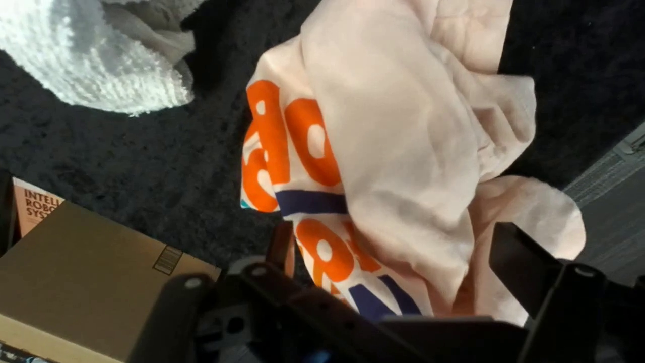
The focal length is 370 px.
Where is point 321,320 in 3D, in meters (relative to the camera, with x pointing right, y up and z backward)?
(-0.001, -0.032, -0.086)

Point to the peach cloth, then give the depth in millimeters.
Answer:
(398, 116), 181 millimeters

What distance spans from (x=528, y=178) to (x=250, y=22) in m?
0.191

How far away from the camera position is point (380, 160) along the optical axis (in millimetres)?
187

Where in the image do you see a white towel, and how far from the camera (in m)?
(96, 56), 0.139 m

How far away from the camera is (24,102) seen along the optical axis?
25.2 centimetres

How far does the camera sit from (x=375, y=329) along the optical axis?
0.082 meters

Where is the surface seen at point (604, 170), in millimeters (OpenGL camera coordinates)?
(867, 41, -1145)

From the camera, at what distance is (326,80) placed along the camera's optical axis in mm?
190

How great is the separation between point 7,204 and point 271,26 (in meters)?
0.910

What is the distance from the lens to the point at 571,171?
0.786ft

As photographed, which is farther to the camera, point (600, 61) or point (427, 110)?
point (600, 61)

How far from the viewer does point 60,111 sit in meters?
0.252

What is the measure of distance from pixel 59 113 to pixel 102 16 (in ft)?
0.500

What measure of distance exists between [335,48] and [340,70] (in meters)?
0.011

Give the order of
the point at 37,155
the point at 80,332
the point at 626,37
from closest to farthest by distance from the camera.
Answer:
1. the point at 626,37
2. the point at 37,155
3. the point at 80,332

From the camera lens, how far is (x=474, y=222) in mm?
227

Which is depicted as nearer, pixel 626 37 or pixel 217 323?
pixel 217 323

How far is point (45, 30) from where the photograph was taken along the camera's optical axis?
0.416 ft
